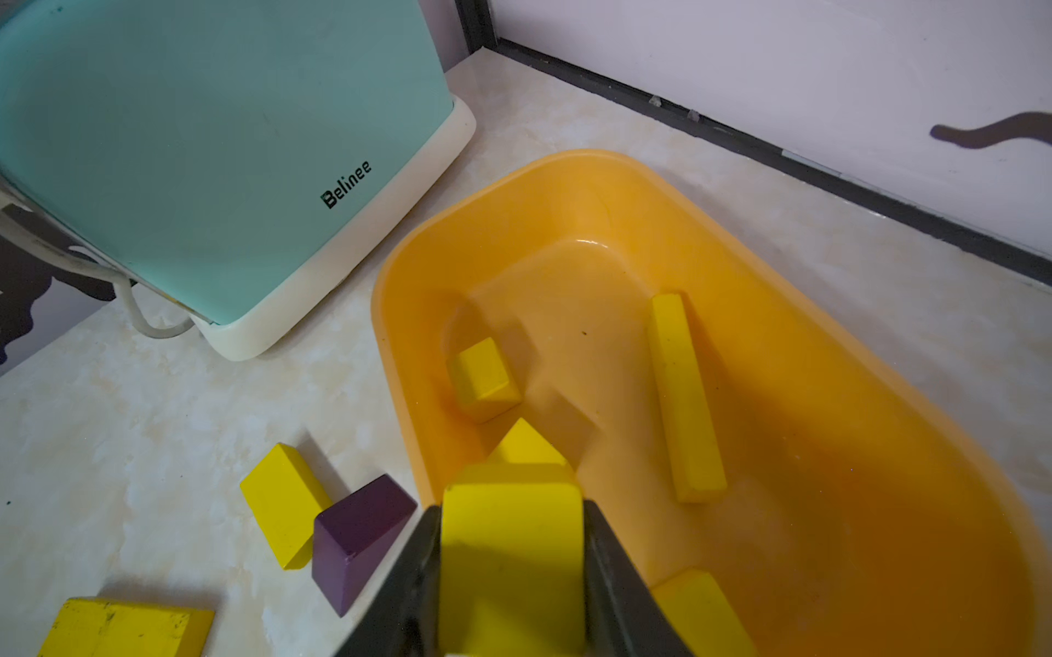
If the robot picked up the orange-yellow tub at pixel x=867, y=541, would it need to carry it left or right to reach the small cube at pixel x=359, y=525?
Left
Which is it in the photo: is the small block at pixel x=699, y=612 to the left or to the right of the yellow cube at pixel x=286, y=498?
Right
Quick one: the small cube at pixel x=359, y=525 wider than 7 centimeters?
No
So to get the small block at pixel x=699, y=612 to the yellow cube at pixel x=286, y=498, are we moving it closer to the camera or farther from the camera?
Farther
